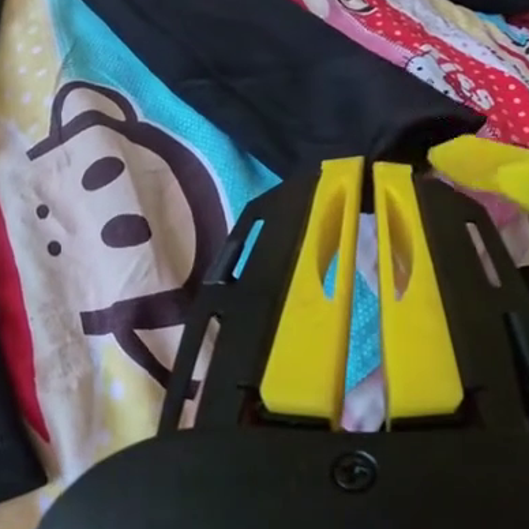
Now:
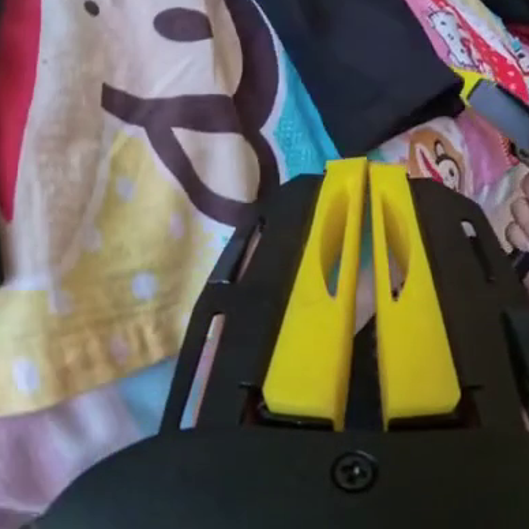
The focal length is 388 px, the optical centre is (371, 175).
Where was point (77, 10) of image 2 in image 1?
[42, 259]
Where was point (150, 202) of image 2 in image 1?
[136, 396]
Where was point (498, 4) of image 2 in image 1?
[492, 4]
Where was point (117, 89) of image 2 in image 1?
[91, 311]
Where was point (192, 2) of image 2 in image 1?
[129, 206]
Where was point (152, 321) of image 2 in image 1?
hidden
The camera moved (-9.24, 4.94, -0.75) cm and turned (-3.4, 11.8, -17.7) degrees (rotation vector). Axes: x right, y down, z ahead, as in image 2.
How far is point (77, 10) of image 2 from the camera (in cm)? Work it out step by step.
Match in image 1: (42, 259)
Lens distortion: too large to triangulate
Depth ≈ 14.3 cm
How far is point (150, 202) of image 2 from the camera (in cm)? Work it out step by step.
Match in image 1: (136, 396)
Lens distortion: too large to triangulate
Depth ≈ 14.2 cm
